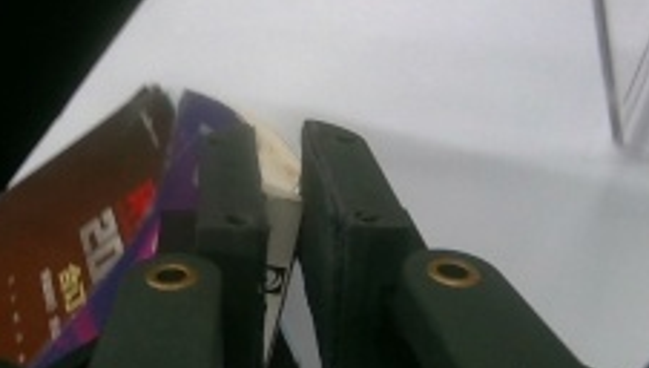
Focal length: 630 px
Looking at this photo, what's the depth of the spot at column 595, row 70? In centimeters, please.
Roughly 26.4 cm
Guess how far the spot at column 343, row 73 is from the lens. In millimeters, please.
Roughly 319 mm
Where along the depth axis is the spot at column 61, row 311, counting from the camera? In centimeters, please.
Roughly 30.0 cm
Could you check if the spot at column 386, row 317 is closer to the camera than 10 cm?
Yes
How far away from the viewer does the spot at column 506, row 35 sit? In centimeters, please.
Roughly 29.0 cm
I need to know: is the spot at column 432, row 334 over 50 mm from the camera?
Yes
